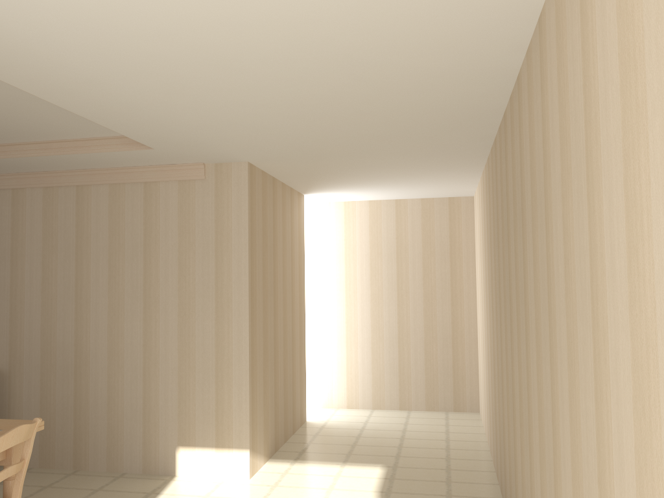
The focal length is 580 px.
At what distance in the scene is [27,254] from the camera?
16.2 ft

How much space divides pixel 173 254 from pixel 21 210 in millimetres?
1473

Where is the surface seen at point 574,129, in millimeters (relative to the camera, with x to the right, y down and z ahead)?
(676, -333, 1601)

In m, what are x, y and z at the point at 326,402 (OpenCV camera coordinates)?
(-0.07, 1.85, 6.93)

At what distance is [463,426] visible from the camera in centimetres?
597

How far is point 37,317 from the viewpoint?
4.89 m

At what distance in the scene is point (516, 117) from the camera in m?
2.81

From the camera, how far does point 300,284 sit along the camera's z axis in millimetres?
6198

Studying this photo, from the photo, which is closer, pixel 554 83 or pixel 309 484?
pixel 554 83

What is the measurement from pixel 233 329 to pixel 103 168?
1.74m

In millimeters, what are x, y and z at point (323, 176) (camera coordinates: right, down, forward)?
(-81, -671, 5289)

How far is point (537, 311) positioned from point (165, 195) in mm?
3339

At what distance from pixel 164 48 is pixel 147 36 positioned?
0.39 ft

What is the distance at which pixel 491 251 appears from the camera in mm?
4426

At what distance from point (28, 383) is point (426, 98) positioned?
4068 mm

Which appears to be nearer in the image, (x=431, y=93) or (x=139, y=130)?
(x=431, y=93)

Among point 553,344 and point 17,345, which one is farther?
point 17,345

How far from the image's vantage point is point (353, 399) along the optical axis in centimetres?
687

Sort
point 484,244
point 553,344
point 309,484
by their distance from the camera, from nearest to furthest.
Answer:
point 553,344
point 309,484
point 484,244

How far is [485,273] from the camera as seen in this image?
5.17 m

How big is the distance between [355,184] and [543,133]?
12.2ft

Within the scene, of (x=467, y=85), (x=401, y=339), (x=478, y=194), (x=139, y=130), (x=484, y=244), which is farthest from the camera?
(x=401, y=339)

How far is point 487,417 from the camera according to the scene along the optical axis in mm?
5367
